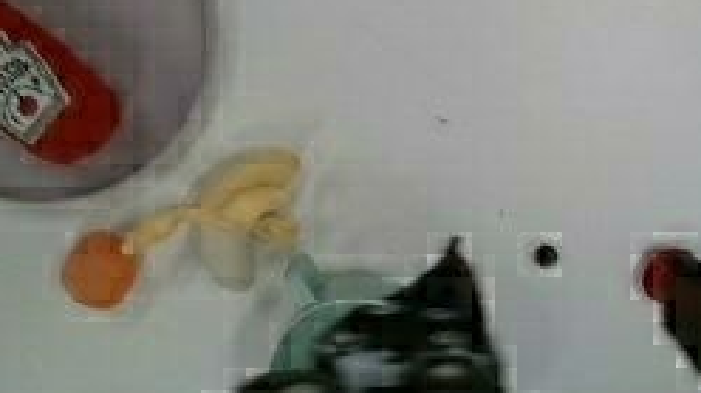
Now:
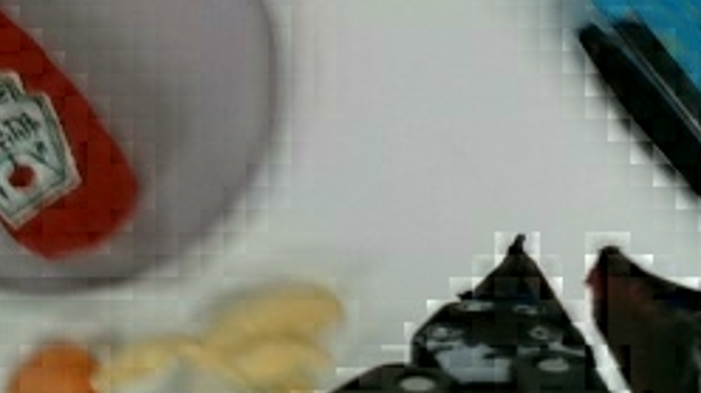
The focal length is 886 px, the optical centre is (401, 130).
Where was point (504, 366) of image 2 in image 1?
on the gripper
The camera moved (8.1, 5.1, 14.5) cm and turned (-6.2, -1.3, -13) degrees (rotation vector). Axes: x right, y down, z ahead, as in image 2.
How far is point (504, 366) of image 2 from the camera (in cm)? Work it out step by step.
Same point in image 1: it moves with the camera, so can't triangulate
Estimated depth ≈ 11.8 cm
